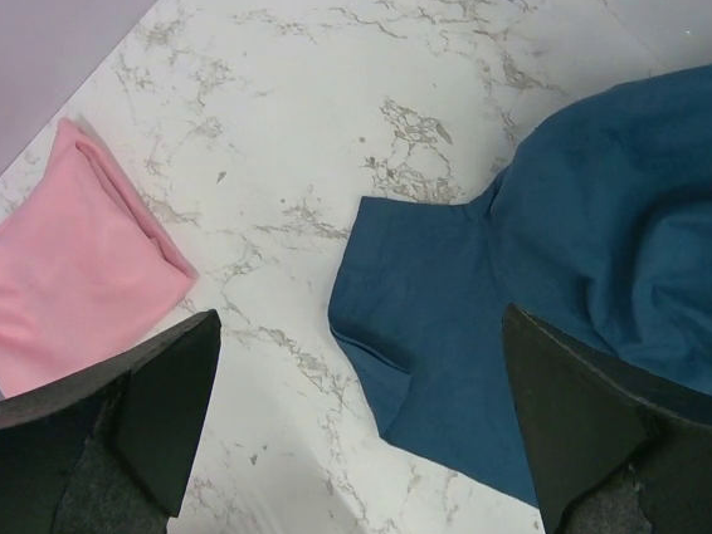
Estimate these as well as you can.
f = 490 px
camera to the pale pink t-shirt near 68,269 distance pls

approximately 432 mm

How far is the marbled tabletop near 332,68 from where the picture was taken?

approximately 383 mm

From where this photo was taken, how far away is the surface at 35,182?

approximately 481 mm

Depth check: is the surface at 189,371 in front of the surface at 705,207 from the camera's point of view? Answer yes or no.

yes

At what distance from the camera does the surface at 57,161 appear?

approximately 435 mm

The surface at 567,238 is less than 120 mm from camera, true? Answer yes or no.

no

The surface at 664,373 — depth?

approximately 301 mm

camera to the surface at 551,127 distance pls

approximately 282 mm

